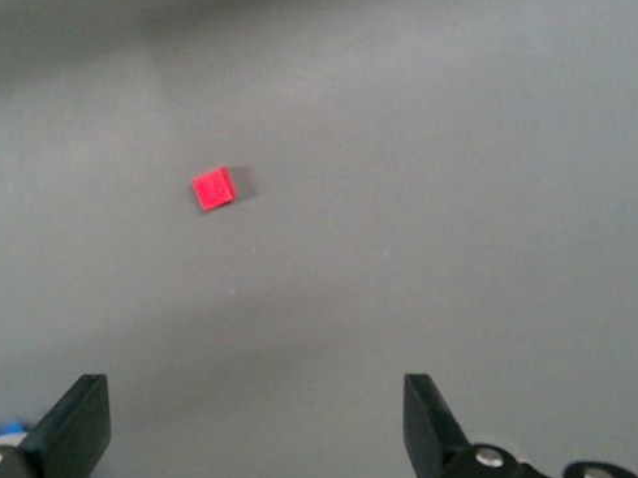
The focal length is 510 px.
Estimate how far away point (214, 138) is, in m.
0.58
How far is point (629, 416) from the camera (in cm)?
62.0
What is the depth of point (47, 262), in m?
0.61
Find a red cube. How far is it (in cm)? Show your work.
Position in the image: (214, 188)
Edges: (197, 195), (231, 182)
Size in pixels = sqrt((231 - 197)^2 + (195 - 182)^2) = 36 px
Physical size: about 4.2 cm
Distance = focal length * physical size / size in pixels = 510 * 4.2 / 36 = 59.5 cm
